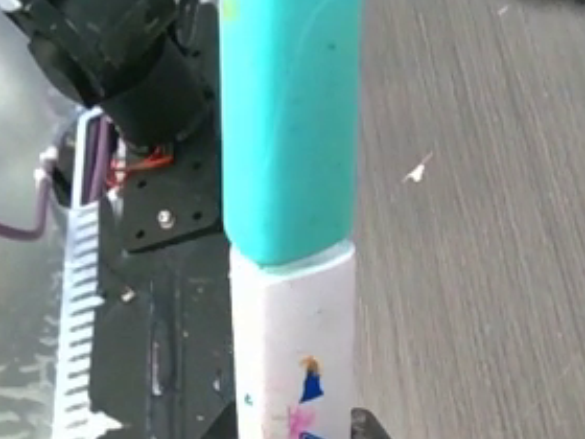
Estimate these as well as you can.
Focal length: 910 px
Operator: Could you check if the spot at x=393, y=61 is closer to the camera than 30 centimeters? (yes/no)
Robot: No.
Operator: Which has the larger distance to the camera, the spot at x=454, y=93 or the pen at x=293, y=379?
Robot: Between the spot at x=454, y=93 and the pen at x=293, y=379, the object deeper in the scene is the spot at x=454, y=93.
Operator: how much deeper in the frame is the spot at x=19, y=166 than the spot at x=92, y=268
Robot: From the viewpoint, the spot at x=19, y=166 is farther than the spot at x=92, y=268 by approximately 8.9 centimeters.
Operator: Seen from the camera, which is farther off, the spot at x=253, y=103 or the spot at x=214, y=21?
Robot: Of the spot at x=253, y=103 and the spot at x=214, y=21, the camera is farther from the spot at x=214, y=21.
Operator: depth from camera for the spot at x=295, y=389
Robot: The photo places the spot at x=295, y=389 at a depth of 9.4 centimeters.
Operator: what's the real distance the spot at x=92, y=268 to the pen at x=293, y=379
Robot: The straight-line distance between the spot at x=92, y=268 and the pen at x=293, y=379 is 50.1 centimeters.
